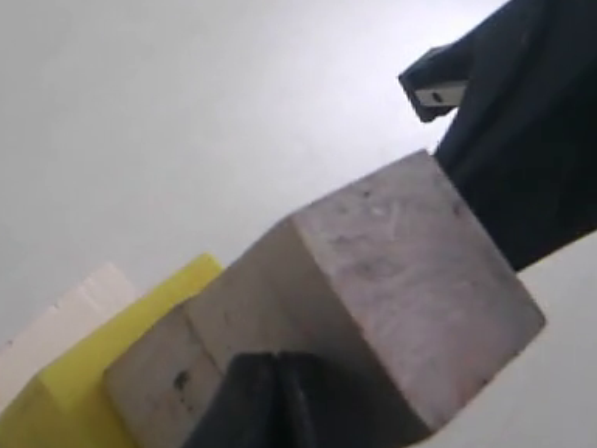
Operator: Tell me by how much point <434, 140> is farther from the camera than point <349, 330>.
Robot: approx. 0.404 metres
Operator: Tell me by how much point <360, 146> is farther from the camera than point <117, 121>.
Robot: approx. 0.086 metres
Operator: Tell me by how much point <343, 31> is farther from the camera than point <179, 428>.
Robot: approx. 0.366 metres
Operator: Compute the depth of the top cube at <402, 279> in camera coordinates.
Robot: approx. 0.125 metres
